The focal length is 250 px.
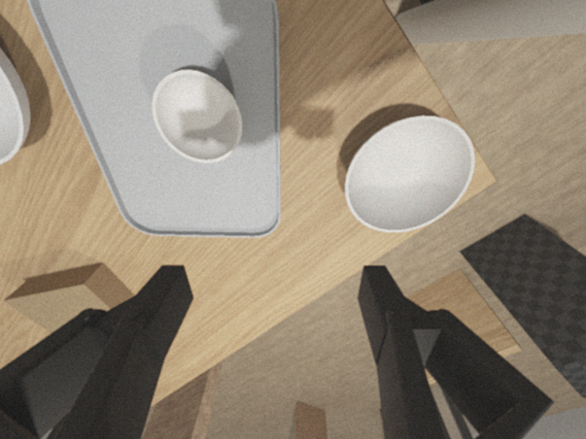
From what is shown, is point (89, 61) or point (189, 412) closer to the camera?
point (89, 61)

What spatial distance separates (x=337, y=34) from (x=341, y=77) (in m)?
0.035

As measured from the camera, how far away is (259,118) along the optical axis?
0.877ft

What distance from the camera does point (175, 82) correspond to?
23.2cm

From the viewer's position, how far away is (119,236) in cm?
36.3

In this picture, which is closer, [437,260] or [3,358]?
[3,358]

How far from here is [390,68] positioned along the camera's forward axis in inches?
9.53

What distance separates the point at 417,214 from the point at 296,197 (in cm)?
15.2

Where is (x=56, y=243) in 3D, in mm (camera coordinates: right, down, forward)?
(-347, 36, 371)

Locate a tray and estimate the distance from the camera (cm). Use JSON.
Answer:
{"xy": [123, 75], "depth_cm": 24.7}

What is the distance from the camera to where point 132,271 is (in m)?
0.403

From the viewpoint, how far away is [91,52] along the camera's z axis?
0.777 ft

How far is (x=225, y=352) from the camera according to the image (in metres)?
0.542

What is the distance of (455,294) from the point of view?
136.4cm

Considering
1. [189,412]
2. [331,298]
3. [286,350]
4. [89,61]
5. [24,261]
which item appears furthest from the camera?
[286,350]

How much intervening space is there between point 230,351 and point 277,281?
249 millimetres

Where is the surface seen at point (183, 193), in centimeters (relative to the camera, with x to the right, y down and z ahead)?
(-14.0, -3.3, 31.9)

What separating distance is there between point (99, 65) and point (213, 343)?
49.7 centimetres

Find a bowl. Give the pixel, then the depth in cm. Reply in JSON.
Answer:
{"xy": [197, 116], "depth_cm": 26.3}

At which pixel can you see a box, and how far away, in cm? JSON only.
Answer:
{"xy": [68, 294], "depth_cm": 36.8}
